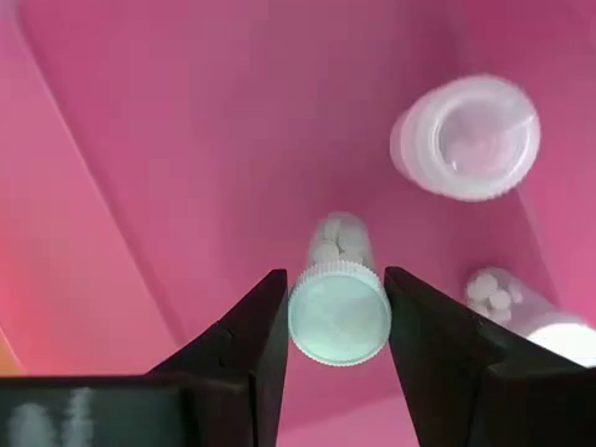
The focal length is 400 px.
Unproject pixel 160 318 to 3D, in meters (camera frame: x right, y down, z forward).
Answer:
(-0.066, 0.046, 0.197)

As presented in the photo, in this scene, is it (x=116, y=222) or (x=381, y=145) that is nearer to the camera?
(x=381, y=145)

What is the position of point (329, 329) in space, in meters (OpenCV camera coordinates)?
(0.008, 0.027, 0.101)

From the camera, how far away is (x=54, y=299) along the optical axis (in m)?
0.151

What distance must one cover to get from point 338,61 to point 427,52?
36 mm

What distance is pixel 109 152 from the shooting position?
0.615 ft

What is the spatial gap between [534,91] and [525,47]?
1.7 cm

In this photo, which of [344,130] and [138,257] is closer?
[344,130]

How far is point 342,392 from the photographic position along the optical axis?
0.622 ft

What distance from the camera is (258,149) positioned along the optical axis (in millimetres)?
177

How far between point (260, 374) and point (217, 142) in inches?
5.26

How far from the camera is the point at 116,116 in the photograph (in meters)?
0.184

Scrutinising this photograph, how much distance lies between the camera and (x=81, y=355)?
0.503 feet

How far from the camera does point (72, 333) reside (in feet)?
0.502

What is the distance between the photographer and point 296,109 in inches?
6.75

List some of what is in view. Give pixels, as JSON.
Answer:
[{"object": "small clear medicine bottle", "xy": [339, 250]}]

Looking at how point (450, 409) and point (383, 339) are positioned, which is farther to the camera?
point (383, 339)

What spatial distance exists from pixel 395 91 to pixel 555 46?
6.2 centimetres
